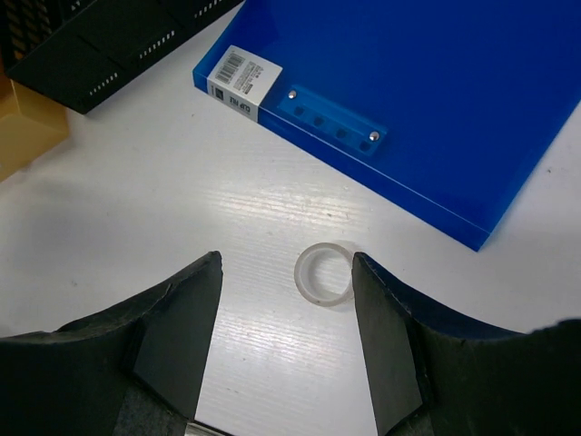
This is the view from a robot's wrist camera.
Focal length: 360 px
(1) am I lined up on the blue folder to within 2 inches
Solution: No.
(2) Measure the sideways offset of the black rack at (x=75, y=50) from the jaws.
Solution: Left by 8.6 inches.
(3) Estimate how far from the lens the blue folder is.
Solution: 11.1 inches.
